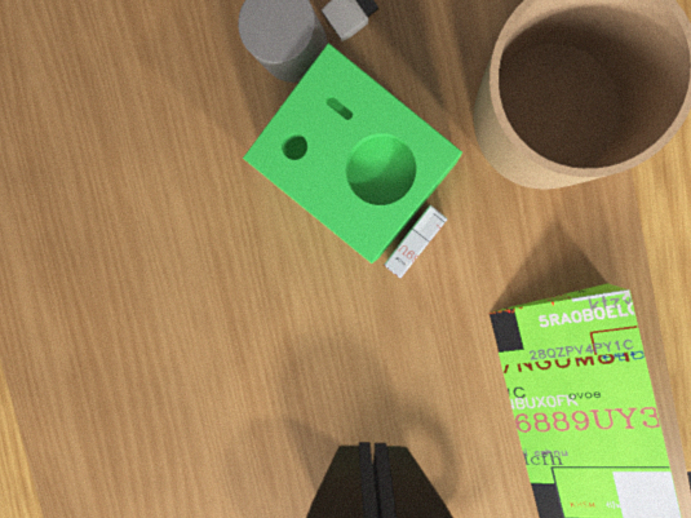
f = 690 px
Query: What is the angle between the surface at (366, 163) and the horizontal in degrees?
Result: 0
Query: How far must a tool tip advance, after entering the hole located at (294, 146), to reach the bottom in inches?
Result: 0.6
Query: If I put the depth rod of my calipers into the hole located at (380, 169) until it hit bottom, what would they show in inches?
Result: 0.5
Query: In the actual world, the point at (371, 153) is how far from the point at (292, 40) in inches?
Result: 2.9
